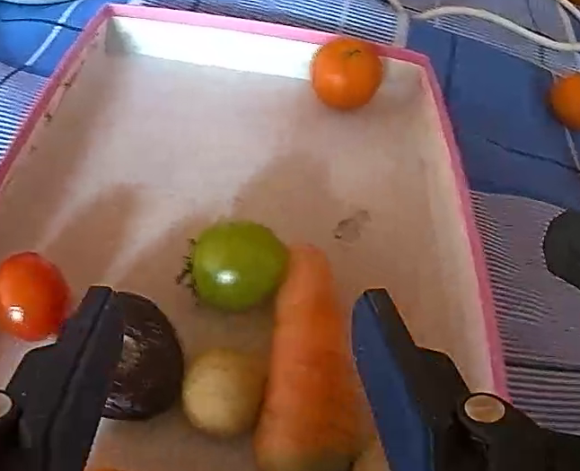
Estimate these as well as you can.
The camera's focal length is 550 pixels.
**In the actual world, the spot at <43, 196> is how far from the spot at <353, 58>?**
The spot at <353, 58> lies at a distance from the spot at <43, 196> of about 6.4 in.

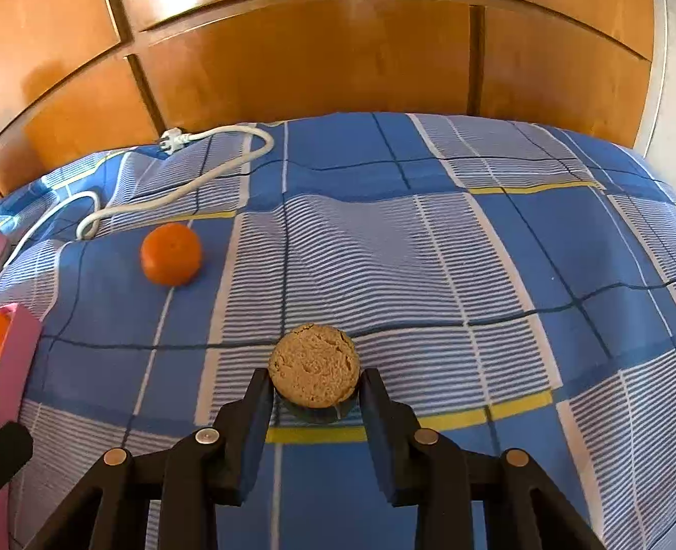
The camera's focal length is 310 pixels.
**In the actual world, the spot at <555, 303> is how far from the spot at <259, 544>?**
The spot at <259, 544> lies at a distance from the spot at <555, 303> of about 7.3 in.

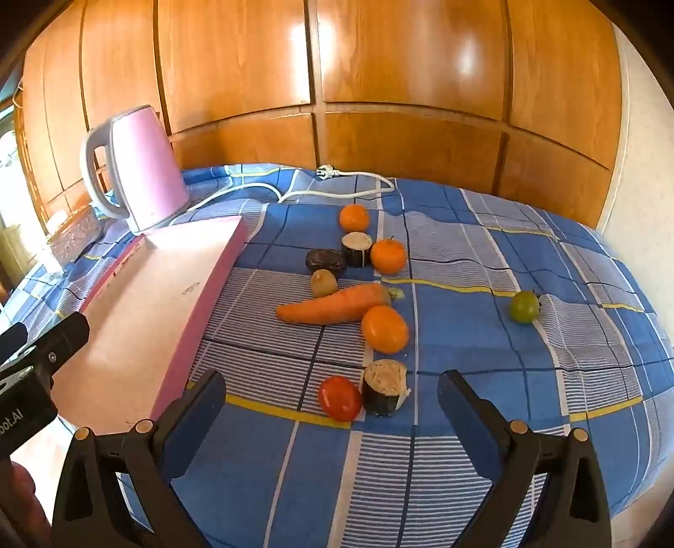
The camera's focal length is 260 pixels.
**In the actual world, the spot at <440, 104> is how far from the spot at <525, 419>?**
The spot at <525, 419> lies at a distance from the spot at <440, 104> of about 19.9 in.

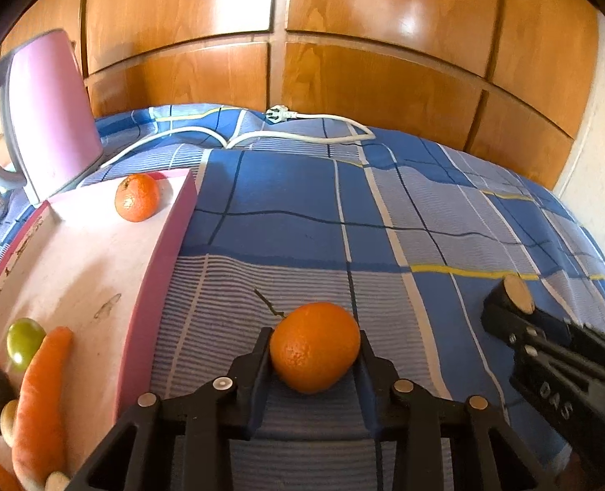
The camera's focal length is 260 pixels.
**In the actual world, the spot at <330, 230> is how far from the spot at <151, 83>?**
The spot at <151, 83> lies at a distance from the spot at <330, 230> of about 16.5 in.

